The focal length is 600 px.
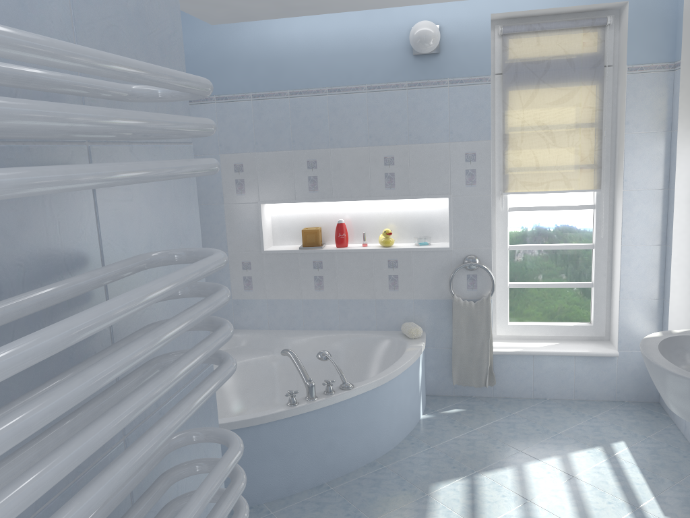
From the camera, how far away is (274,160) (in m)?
3.94

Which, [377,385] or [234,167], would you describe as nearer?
[377,385]

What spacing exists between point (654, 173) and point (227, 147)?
2.66m

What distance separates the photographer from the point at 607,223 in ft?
12.4

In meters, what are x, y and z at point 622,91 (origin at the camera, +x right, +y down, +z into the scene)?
(1.64, -0.99, 3.54)

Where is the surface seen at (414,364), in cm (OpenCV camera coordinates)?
(41, 63, 354)

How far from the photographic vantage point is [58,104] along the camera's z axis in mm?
381

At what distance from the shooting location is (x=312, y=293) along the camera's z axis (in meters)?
4.06

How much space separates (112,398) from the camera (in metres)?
0.58

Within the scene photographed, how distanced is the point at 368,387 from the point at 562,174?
1.85 meters

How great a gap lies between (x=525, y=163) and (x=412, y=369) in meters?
1.49

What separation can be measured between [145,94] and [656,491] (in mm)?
3028

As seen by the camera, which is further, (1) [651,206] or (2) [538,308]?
(2) [538,308]

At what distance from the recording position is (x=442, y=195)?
12.4 feet

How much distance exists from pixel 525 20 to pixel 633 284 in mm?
1753

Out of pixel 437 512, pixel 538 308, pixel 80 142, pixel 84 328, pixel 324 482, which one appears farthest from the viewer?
pixel 538 308

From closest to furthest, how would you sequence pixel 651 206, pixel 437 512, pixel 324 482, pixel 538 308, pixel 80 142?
pixel 80 142 → pixel 437 512 → pixel 324 482 → pixel 651 206 → pixel 538 308

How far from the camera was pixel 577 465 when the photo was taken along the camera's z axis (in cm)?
308

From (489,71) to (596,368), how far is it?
1.97 m

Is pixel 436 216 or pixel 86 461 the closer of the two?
pixel 86 461

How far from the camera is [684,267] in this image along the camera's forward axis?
3.48 m

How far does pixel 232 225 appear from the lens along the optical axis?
13.4ft

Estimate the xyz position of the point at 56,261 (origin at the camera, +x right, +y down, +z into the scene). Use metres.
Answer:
(-0.28, 0.00, 0.58)
